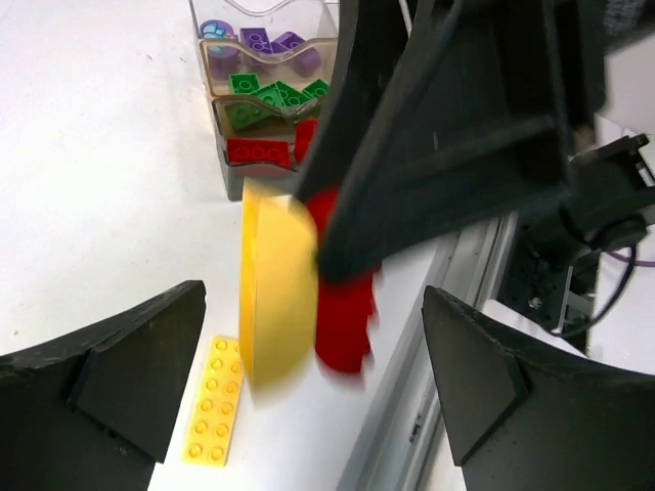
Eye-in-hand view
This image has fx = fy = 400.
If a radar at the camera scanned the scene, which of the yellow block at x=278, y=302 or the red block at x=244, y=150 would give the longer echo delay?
The red block

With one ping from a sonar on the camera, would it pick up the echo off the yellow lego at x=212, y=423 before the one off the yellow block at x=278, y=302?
No

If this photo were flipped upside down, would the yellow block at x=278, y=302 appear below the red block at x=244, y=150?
No

